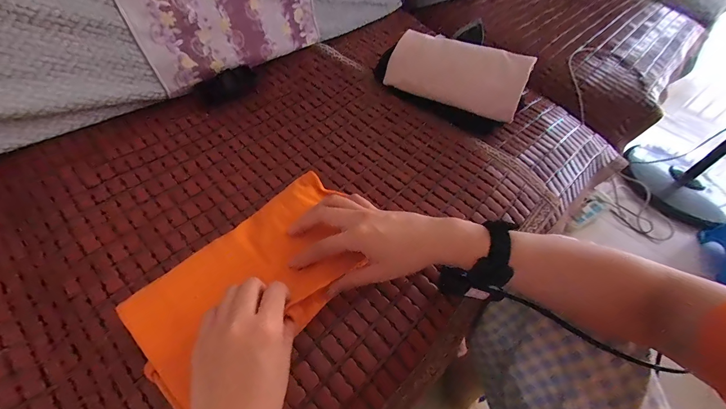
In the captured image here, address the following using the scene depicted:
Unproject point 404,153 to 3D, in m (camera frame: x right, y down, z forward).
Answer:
(0.068, -0.084, 0.525)

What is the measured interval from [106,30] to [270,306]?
0.473 metres

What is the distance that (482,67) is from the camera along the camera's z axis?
1.776 feet

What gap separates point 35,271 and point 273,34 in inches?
20.51

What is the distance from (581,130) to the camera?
66.7cm

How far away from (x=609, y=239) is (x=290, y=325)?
47.38 inches

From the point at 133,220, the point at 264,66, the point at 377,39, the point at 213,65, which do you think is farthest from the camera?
the point at 377,39

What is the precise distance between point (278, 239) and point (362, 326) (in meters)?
0.138

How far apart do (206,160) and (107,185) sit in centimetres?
12.8

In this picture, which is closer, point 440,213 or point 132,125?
point 440,213

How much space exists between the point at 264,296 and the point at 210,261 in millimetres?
118

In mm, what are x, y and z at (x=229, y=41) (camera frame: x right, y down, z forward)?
(-237, -289, 566)

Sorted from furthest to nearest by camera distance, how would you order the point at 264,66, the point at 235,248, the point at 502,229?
the point at 264,66
the point at 235,248
the point at 502,229

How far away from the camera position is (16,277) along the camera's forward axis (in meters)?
0.377

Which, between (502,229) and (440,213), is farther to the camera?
(440,213)

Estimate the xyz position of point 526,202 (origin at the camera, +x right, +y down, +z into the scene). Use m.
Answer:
(0.252, -0.003, 0.491)

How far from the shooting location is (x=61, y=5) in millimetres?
410

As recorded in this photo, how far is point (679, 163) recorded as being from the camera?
1309 millimetres

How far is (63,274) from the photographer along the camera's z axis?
0.369 meters

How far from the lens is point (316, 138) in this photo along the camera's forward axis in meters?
0.533

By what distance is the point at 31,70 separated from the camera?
1.370ft

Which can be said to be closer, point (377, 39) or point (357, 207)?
point (357, 207)

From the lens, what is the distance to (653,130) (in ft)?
4.350
